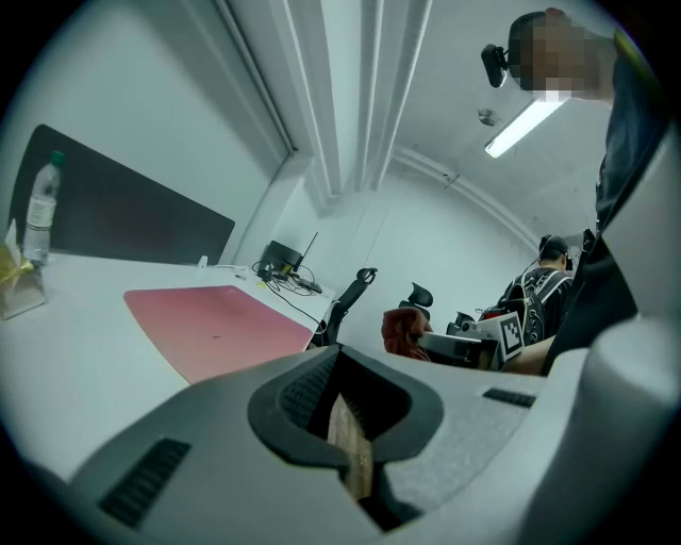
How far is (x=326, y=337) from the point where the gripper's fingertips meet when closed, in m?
1.282

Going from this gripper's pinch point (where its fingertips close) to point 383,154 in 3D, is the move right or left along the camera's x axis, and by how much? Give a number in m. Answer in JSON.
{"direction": "right", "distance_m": 0.363}

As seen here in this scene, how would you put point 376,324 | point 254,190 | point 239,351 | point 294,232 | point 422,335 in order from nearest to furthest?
point 422,335, point 239,351, point 254,190, point 294,232, point 376,324

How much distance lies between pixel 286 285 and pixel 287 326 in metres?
0.618

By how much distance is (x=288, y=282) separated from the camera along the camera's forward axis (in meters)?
1.250

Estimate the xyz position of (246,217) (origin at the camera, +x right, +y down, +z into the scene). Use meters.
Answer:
(-0.710, -0.400, 1.089)

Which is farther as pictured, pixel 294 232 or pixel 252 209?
pixel 294 232

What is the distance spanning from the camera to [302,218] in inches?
65.39

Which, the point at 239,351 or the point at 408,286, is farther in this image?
the point at 408,286

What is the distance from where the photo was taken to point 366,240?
218.1cm

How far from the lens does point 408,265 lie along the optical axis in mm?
2138

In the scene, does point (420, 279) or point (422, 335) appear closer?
point (422, 335)

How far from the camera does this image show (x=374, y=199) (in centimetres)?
222.5

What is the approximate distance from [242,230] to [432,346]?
4.370 feet

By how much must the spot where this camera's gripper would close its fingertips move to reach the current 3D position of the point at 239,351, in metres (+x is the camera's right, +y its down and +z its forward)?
(-0.219, 0.119, 0.176)

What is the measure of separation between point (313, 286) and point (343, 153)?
1403mm

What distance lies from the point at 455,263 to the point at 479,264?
0.497m

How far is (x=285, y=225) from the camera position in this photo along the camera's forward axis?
52.29 inches

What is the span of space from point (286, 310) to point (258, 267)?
629mm

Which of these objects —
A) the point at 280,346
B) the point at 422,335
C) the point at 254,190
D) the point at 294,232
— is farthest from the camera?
the point at 294,232

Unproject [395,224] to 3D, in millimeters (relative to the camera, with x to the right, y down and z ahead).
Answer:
(793, -663, 2188)

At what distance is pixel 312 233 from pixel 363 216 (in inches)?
29.93

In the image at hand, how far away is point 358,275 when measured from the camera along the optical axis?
5.045ft

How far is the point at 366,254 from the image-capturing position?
7.098 feet

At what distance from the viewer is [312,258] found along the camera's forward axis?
2167 millimetres

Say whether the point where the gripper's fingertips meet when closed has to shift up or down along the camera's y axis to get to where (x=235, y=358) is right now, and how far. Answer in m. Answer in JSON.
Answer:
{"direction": "down", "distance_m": 0.120}

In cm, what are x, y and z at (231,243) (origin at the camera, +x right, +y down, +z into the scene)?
(-80.0, -20.0, 104.8)
